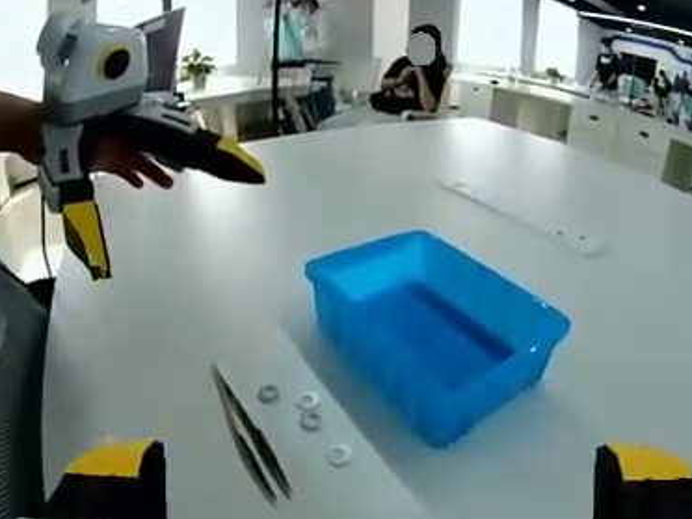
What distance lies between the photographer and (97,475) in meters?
0.074

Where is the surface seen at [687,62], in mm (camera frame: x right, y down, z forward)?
(4621, -2858, 3375)

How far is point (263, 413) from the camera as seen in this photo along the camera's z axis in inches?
9.48

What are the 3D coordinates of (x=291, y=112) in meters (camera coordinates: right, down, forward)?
(-0.375, -0.968, 2.461)

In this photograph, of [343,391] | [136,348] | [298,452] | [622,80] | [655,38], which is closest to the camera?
[298,452]

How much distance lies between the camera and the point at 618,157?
2009mm

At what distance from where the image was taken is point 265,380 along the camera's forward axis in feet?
0.876

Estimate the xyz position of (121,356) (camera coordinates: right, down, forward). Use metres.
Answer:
(-0.187, 0.077, 0.281)

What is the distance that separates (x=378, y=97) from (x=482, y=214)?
6.722 ft

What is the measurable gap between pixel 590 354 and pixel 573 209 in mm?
354

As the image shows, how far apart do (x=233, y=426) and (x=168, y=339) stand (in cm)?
11.3

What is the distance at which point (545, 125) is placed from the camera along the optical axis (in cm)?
288.2

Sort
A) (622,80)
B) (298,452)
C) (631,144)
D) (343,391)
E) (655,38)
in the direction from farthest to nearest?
(655,38), (622,80), (631,144), (343,391), (298,452)

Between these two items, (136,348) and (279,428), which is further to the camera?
(136,348)

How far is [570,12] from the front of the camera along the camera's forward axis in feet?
13.713

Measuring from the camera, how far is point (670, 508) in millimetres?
50

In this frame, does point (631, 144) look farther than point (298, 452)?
Yes

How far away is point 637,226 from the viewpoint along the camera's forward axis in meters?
0.499

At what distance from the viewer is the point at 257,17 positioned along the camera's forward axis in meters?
3.259

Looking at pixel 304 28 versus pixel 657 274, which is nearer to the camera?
pixel 657 274

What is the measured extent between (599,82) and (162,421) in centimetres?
490.1

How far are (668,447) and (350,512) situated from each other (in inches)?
8.69

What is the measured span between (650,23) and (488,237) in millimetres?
6193
